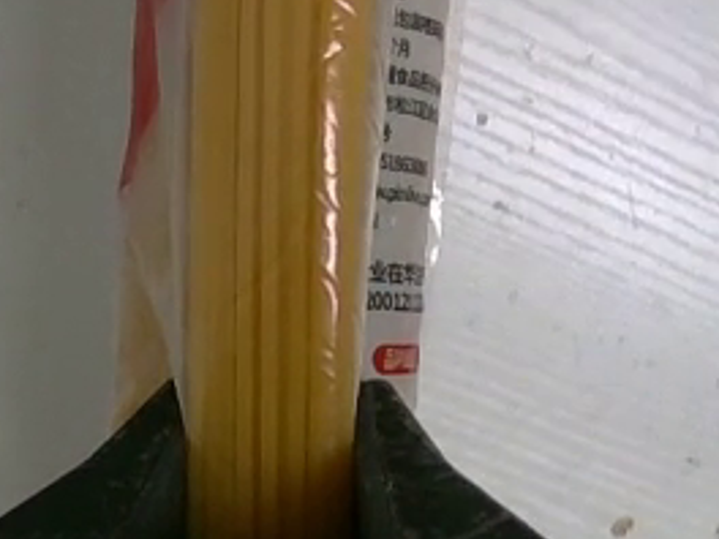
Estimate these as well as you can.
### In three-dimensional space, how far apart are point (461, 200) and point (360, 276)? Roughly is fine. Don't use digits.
twelve centimetres

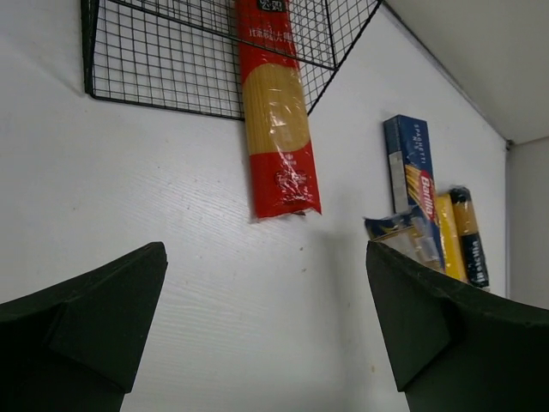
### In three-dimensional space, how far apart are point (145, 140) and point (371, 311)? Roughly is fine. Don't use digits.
thirty-seven centimetres

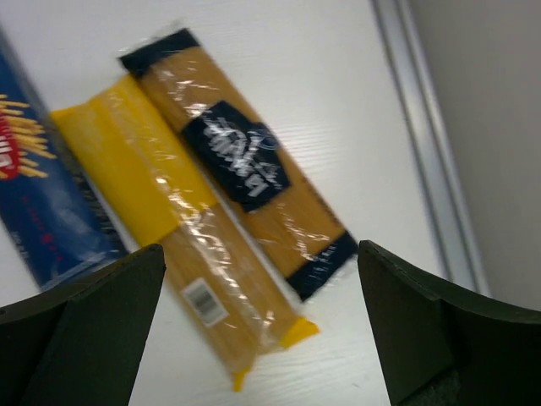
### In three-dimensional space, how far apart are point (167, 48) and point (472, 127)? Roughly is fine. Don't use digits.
thirty-four centimetres

